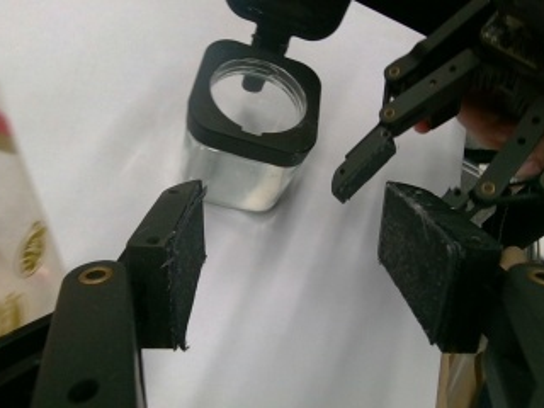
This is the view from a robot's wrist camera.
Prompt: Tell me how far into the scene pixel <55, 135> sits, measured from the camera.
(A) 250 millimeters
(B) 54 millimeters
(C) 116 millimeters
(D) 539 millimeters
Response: A

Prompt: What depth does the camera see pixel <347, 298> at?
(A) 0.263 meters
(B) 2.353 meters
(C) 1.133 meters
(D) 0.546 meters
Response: A

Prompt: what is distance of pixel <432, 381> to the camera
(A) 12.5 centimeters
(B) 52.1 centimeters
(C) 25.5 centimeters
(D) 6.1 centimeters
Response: C

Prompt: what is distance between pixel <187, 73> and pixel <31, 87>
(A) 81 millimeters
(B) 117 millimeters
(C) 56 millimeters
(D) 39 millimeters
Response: B

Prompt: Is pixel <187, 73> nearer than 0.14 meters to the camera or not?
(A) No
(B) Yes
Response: A

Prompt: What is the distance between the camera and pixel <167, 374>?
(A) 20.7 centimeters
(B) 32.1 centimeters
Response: A

